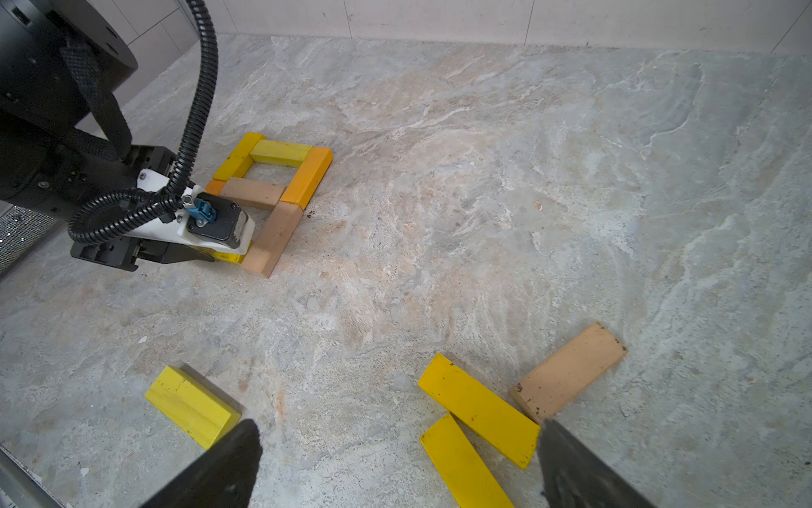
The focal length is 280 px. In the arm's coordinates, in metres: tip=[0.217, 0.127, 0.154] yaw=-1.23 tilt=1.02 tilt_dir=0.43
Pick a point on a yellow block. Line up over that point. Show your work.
Yellow block: pixel (461, 394)
Spot straight below the gripper: (421, 446)
Offset right in the image ≈ 0.033 m
Offset up in the image ≈ 0.032 m
Image right, in the arm's axes = (cos(yaw), sin(yaw)) = (cos(-1.23), sin(-1.23)) = (0.334, -0.942)
Image up, in the arm's axes = (-sin(yaw), cos(yaw)) = (0.942, 0.334)
Move = offset right × image right + offset up × image up = 0.033 × (0.334, -0.942) + 0.032 × (0.942, 0.334) = (0.041, -0.020) m
Goal = tip + move = (0.217, 0.127) + (0.041, -0.020) = (0.258, 0.107) m
Length of the move = √(0.041² + (-0.020)²) = 0.046 m
Lined up before moving (within 0.02 m)? 0.046 ≥ 0.02, so no
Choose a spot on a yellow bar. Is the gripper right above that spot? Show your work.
Yellow bar: pixel (204, 417)
Spot straight below the gripper: (421, 446)
Offset right in the image ≈ -0.183 m
Offset up in the image ≈ 0.019 m
Image right, in the arm's axes = (cos(yaw), sin(yaw)) = (cos(-1.23), sin(-1.23)) = (0.334, -0.942)
Image up, in the arm's axes = (-sin(yaw), cos(yaw)) = (0.942, 0.334)
Move = offset right × image right + offset up × image up = -0.183 × (0.334, -0.942) + 0.019 × (0.942, 0.334) = (-0.043, 0.179) m
Goal = tip + move = (0.217, 0.127) + (-0.043, 0.179) = (0.174, 0.306) m
Length of the move = √((-0.043)² + 0.179²) = 0.184 m
Lined up (within 0.02 m)? 0.184 ≥ 0.02, so no
